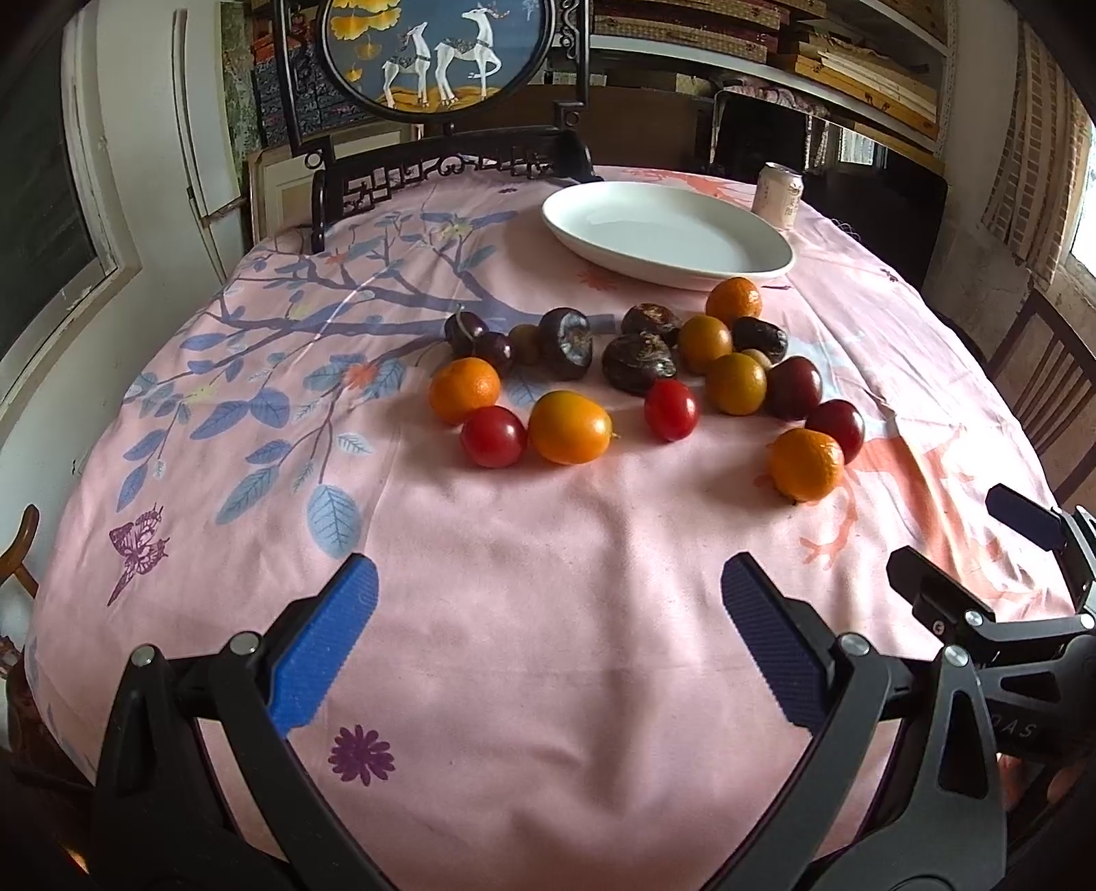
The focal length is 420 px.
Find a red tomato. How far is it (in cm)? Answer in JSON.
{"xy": [671, 412], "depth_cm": 20.8}
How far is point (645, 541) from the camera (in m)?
0.18
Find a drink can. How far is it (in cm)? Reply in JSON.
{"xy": [778, 196], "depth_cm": 43.5}
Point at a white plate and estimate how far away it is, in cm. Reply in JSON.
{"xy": [656, 233], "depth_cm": 40.1}
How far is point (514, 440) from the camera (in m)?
0.20
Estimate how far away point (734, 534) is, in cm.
18.1
